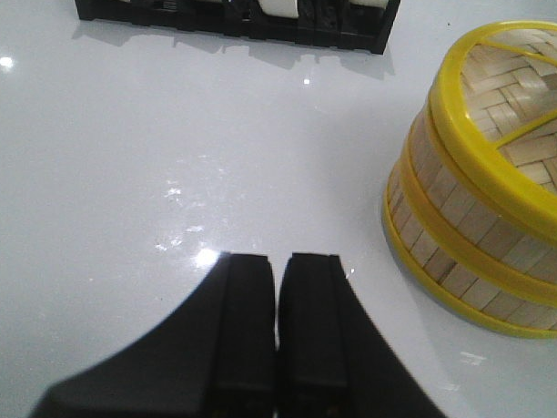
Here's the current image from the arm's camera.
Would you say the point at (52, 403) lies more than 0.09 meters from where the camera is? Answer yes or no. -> No.
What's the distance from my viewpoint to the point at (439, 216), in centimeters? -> Somewhere near 34.0 centimeters.
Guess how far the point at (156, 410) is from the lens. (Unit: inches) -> 2.5 inches, roughly.
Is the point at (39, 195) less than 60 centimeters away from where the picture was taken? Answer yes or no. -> Yes.
